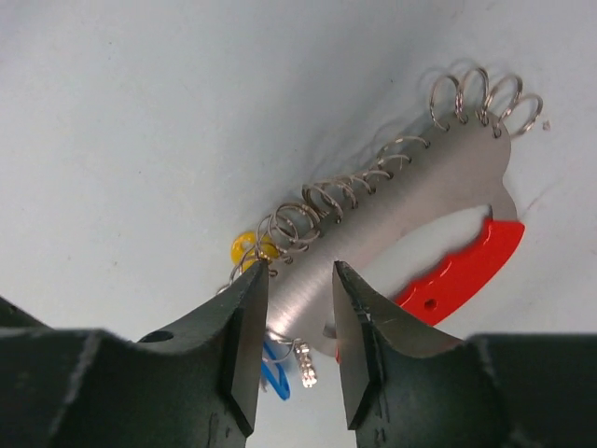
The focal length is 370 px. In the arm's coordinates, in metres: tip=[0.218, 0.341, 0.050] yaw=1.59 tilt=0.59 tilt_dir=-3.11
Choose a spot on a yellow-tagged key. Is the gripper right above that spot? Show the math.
Yellow-tagged key: at (245, 242)
Spot straight below the gripper: (300, 247)
Error right in the picture ~ -0.027 m
Error up in the picture ~ 0.000 m
Picture right, in the arm's axes = (cos(yaw), sin(yaw)) = (cos(1.59), sin(1.59)) = (-0.019, 1.000)
Picture up, in the arm's axes = (-sin(yaw), cos(yaw)) = (-1.000, -0.019)
Move = error right * picture right + error up * picture up = -0.027 * (-0.019, 1.000) + 0.000 * (-1.000, -0.019) = (0.001, -0.027) m
Target = tip + move = (0.218, 0.341) + (0.001, -0.027) = (0.219, 0.314) m
Length of the move = sqrt(0.001**2 + (-0.027)**2) = 0.027 m
Lined up (within 0.02 m)? 0.027 >= 0.02, so no
